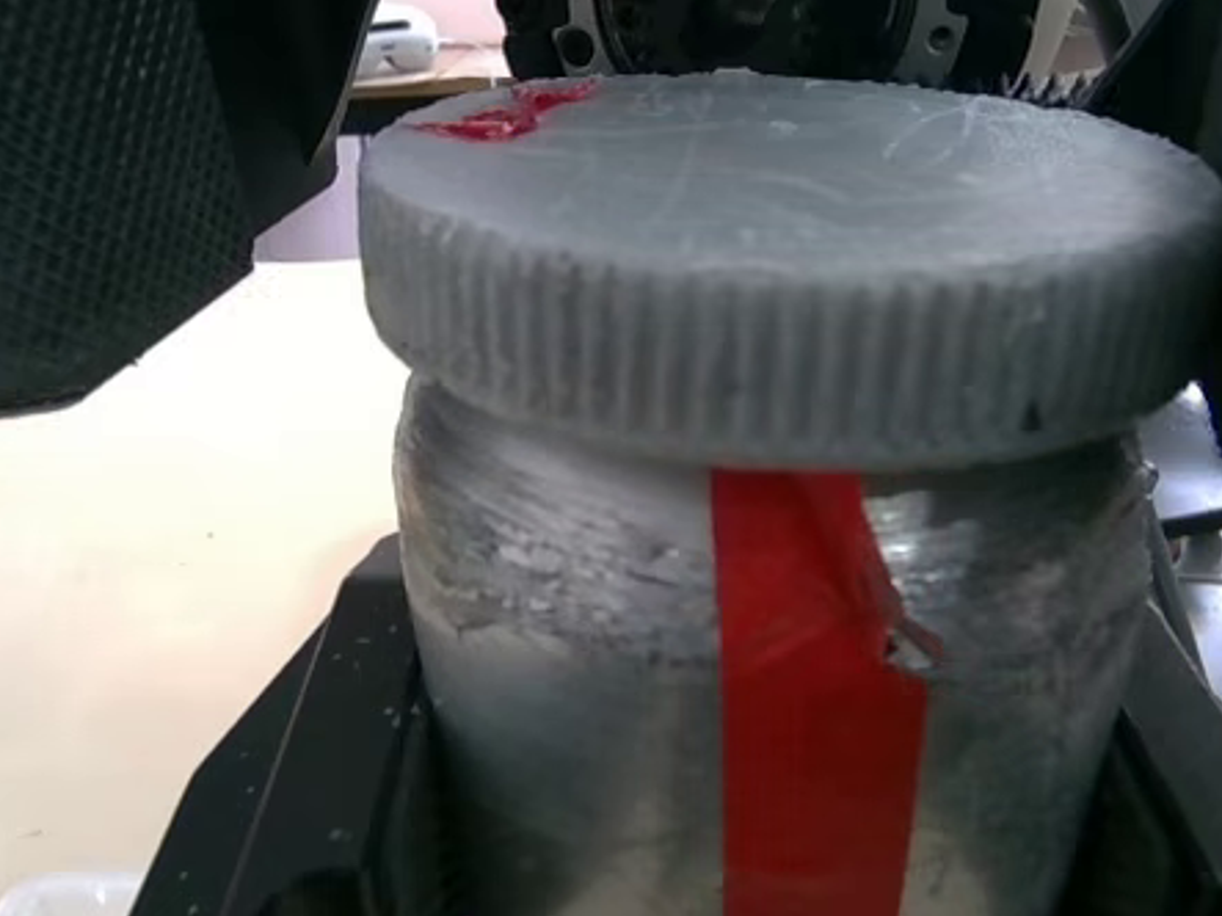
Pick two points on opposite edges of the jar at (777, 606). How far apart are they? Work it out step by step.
True size ~ 4.2 cm
Edges: (412, 606), (1143, 606)
Size in the image = 1143 - 412 = 731 px
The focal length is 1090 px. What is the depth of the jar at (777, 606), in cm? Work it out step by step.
Distance = focal length * true size / size in the image = 1090 * 4.2 / 731 = 6.3 cm
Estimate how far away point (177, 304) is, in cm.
7.7
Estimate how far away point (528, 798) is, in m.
0.063
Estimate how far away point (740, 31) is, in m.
0.110
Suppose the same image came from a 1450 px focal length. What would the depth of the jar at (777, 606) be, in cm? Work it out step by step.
Distance = focal length * true size / size in the image = 1450 * 4.2 / 731 = 8.3 cm
